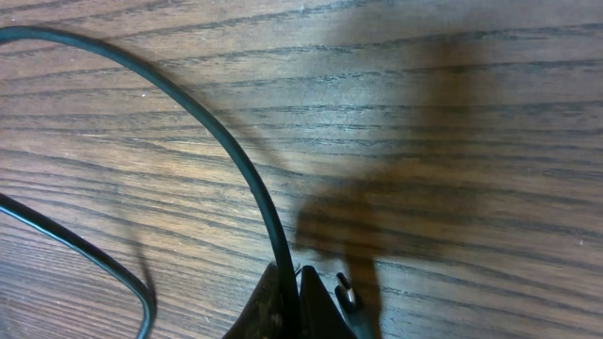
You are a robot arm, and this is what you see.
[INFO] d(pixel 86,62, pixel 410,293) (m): 0.136
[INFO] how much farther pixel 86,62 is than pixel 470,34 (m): 0.034
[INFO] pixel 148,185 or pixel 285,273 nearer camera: pixel 285,273
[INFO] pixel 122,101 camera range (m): 0.107
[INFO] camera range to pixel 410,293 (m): 0.099
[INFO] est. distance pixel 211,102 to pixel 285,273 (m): 0.057
